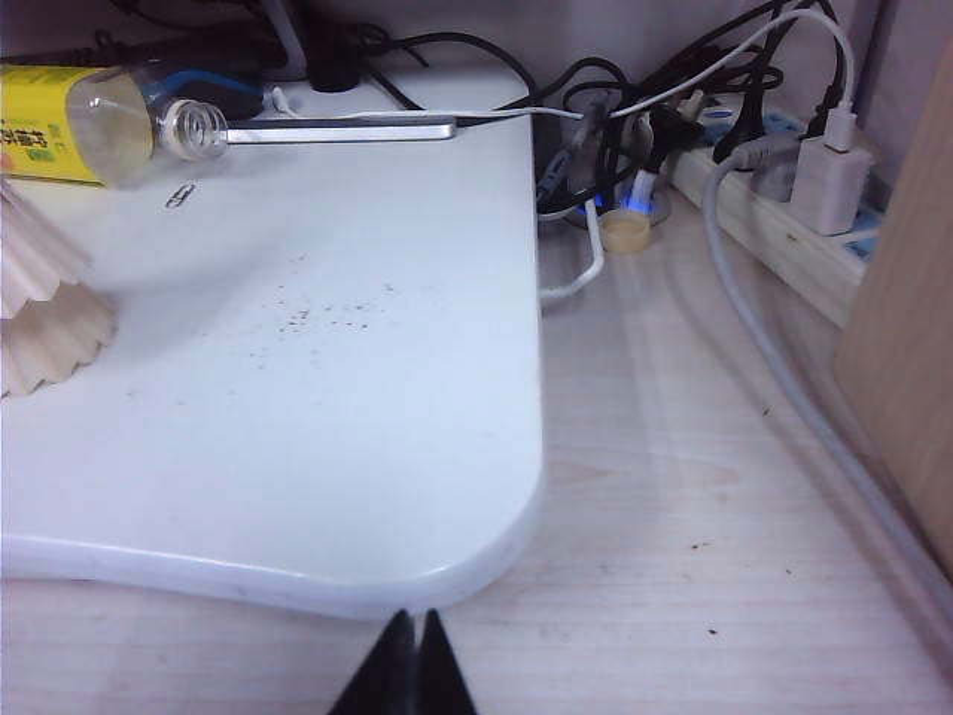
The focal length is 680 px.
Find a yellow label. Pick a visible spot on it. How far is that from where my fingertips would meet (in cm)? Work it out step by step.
Where the fingertips would meet: at (421, 618), depth ≈ 9.6 cm
Yellow label: at (40, 148), depth ≈ 37.5 cm
Ahead = object depth - fingertip depth = 37.5 - 9.6 = 27.9 cm
Right of the fingertips ≈ -23.7 cm
Down from the fingertips ≈ -15.2 cm
Total distance = sqrt(ahead^2 + right^2 + down^2) = sqrt(27.9^2 + (-23.7)^2 + (-15.2)^2) = 39.6 cm
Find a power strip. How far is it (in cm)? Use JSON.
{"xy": [822, 267], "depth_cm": 34.6}
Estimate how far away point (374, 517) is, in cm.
20.0
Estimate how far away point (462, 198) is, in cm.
35.8
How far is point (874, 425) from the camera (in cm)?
28.3
